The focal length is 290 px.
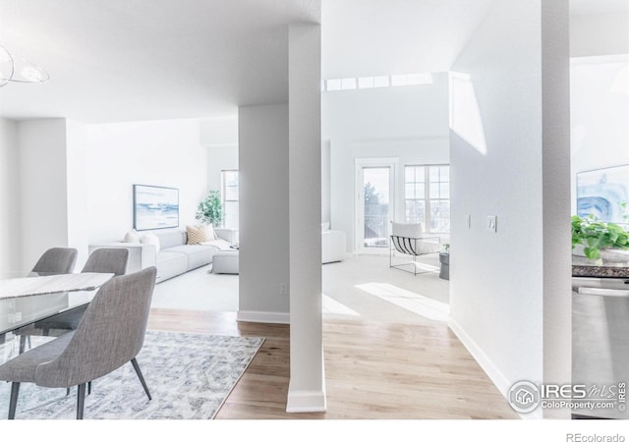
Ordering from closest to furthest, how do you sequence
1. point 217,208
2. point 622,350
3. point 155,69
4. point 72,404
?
point 622,350
point 72,404
point 155,69
point 217,208

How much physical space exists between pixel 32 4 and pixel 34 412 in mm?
2407

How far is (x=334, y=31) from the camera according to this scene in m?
2.24

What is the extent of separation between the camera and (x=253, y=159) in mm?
3211

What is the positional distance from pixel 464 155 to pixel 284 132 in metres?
1.81

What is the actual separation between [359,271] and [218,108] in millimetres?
3728

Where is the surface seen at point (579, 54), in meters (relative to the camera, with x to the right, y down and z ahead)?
(1.96, -1.23, 2.12)

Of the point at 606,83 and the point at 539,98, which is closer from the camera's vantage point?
the point at 539,98

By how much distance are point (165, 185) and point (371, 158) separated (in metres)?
5.04

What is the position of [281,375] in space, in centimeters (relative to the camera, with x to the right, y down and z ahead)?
(-24, 115, 212)

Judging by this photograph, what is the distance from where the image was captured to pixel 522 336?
5.44ft

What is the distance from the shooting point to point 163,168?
262 inches

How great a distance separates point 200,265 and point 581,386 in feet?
19.4

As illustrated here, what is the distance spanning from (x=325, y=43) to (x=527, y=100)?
159cm

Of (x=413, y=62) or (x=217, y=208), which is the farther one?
(x=217, y=208)

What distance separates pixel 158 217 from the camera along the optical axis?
20.8 feet

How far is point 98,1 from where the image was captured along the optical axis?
166 cm

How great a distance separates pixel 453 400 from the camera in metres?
1.82

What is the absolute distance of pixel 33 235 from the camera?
3.70m

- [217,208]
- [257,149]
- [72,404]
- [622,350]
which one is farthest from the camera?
[217,208]

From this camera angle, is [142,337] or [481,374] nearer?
[142,337]

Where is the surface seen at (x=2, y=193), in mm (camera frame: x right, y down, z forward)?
(-3907, -351, 3594)

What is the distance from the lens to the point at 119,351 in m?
1.53
